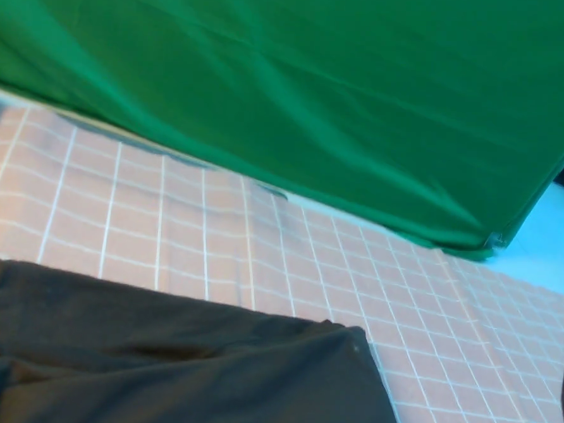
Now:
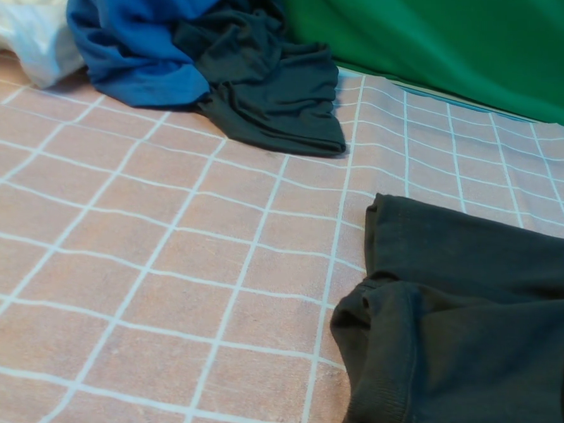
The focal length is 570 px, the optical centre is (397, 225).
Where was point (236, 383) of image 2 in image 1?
out of view
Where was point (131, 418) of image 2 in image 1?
out of view
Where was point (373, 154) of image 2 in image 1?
[13, 206]
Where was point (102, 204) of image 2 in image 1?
out of view
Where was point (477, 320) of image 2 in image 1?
[54, 392]
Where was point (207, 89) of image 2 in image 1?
out of view
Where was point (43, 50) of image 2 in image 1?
out of view
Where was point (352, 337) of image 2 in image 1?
out of view
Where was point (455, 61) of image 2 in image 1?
[133, 104]
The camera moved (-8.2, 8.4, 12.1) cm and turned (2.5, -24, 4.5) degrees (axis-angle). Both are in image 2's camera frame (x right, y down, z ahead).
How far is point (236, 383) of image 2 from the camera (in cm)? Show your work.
In image 1: out of view, so can't triangulate
Depth by eye ≈ 26.3 cm
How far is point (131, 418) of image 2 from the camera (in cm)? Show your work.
In image 1: out of view, so can't triangulate
Depth by eye ≈ 23.5 cm
